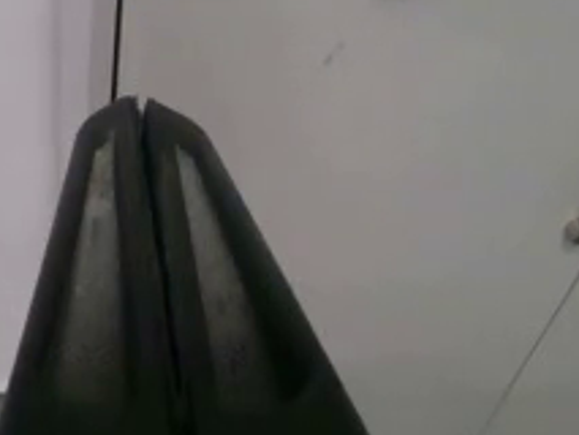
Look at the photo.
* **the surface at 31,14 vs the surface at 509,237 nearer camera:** the surface at 509,237
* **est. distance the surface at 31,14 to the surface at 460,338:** 12 inches
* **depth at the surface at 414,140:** 14 inches
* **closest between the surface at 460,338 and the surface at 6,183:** the surface at 460,338
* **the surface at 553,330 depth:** 18 inches
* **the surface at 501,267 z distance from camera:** 17 inches
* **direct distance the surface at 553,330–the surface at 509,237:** 3 inches
